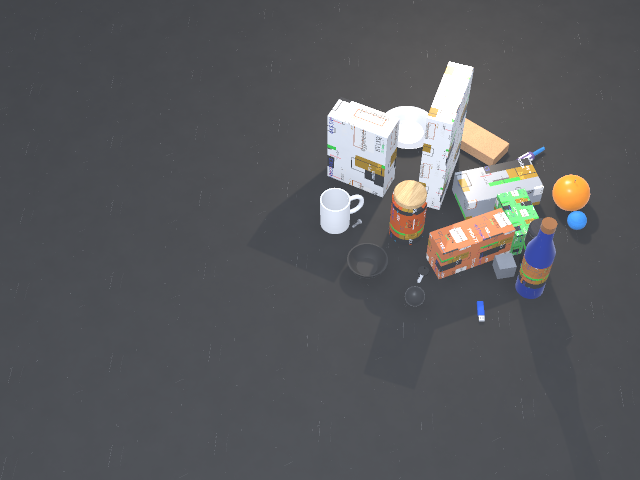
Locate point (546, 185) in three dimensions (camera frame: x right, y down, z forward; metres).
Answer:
(0.527, -0.127, 2.233)

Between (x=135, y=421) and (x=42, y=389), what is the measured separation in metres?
0.208

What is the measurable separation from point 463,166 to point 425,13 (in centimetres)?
54.0

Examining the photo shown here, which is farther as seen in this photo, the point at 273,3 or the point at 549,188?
the point at 273,3

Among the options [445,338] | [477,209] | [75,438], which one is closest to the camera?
[75,438]

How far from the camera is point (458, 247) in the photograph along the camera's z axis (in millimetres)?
2016

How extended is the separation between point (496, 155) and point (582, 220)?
0.259 metres

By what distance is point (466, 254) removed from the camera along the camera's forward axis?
2.044 meters

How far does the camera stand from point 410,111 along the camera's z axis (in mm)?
2352

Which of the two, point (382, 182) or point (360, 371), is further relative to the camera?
point (382, 182)

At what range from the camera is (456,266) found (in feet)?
6.784

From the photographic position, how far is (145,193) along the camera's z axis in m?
2.226

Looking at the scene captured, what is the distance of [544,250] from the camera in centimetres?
192.3

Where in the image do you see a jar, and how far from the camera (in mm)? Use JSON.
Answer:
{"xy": [408, 212], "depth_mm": 2032}

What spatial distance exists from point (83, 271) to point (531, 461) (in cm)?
102.3

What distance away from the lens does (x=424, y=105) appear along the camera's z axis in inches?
93.86

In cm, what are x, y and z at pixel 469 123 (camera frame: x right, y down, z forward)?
(36.0, -28.0, 230.8)

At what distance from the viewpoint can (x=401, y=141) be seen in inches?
90.94
